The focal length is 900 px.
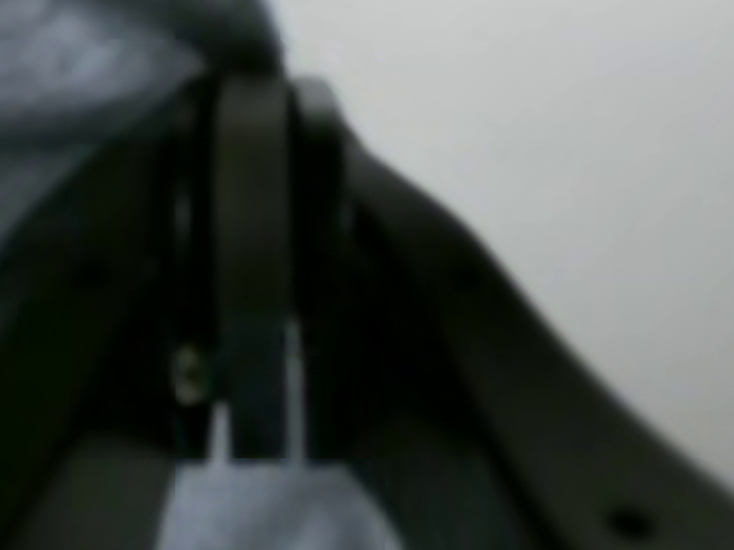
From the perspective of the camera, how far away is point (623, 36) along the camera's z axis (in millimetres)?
187

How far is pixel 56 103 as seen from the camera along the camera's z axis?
0.435 feet

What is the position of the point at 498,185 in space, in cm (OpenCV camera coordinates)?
(2.6, -1.8, 18.3)

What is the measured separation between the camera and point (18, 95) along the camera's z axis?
130 millimetres

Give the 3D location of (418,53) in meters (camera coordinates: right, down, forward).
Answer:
(0.009, -0.041, 0.165)

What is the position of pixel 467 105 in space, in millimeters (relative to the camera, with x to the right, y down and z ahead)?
(19, -33, 174)

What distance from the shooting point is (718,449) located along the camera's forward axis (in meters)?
0.245

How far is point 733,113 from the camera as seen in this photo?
0.209 m

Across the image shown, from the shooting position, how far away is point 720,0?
196 mm

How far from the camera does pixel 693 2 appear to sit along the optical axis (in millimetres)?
193

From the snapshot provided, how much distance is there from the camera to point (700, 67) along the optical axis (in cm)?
20.0

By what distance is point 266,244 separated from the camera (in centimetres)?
9.7
